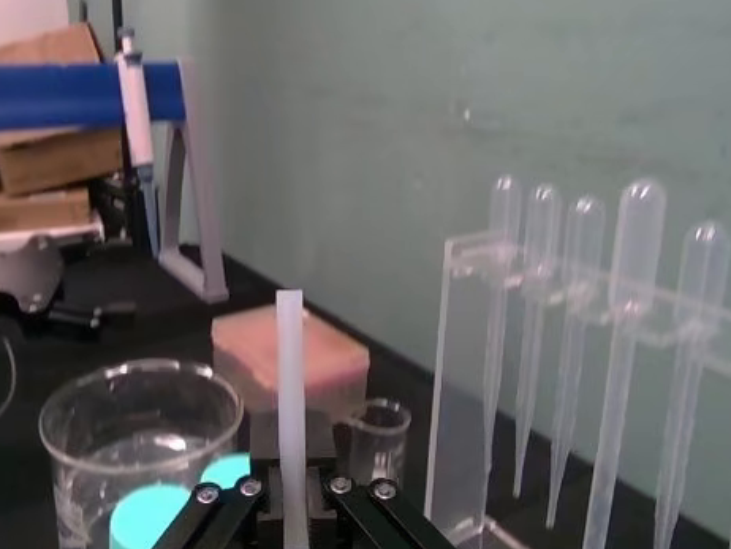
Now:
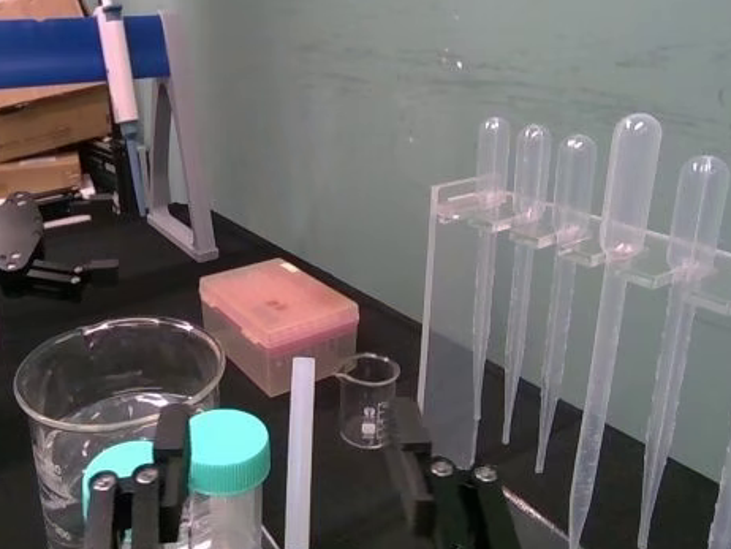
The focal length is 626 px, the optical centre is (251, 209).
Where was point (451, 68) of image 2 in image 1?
[459, 119]
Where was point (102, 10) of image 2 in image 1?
[122, 57]
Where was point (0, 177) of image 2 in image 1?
[10, 211]
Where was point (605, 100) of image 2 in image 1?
[610, 153]
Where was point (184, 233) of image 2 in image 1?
[194, 274]
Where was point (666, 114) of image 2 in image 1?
[672, 171]
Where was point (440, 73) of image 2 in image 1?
[449, 123]
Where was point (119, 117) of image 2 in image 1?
[135, 160]
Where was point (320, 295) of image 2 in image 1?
[331, 340]
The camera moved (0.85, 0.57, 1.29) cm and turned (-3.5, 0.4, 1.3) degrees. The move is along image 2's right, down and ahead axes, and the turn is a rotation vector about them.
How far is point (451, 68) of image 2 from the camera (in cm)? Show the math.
Match in image 1: (459, 119)
Lens distortion: small
Corrected for the turn = (459, 119) rotated by (3.5, -0.4, -1.3) degrees = (454, 75)
Disparity in y = 75 − 68 = 7 px, too small to triangulate
Estimated depth ≈ 82.2 cm
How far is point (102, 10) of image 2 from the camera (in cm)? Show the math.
Match in image 1: (122, 57)
Lens distortion: small
Corrected for the turn = (122, 57) rotated by (3.5, -0.4, -1.3) degrees = (111, 19)
Disparity in x = 111 − 102 = 9 px, too small to triangulate
Estimated depth ≈ 63.2 cm
